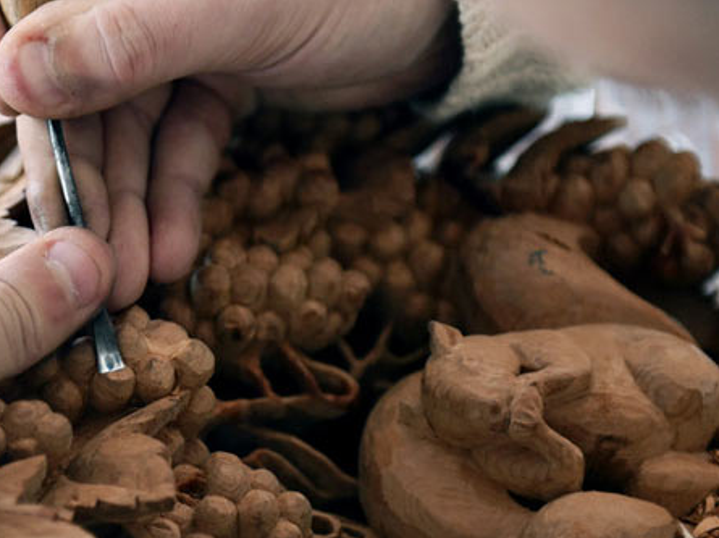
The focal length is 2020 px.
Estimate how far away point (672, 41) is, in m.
0.357
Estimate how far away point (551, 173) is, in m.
0.565
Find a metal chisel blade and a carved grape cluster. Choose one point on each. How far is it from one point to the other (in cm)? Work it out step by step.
Metal chisel blade: at (78, 220), depth ≈ 52.9 cm
Carved grape cluster: at (89, 396), depth ≈ 49.4 cm
Gap in the image plane ≈ 4.5 cm
Depth gap = 52.9 − 49.4 = 3.5 cm
Total distance = √(gap in the image plane² + depth gap²) = √(4.5² + 3.5²) = 5.7 cm
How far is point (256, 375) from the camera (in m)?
0.539
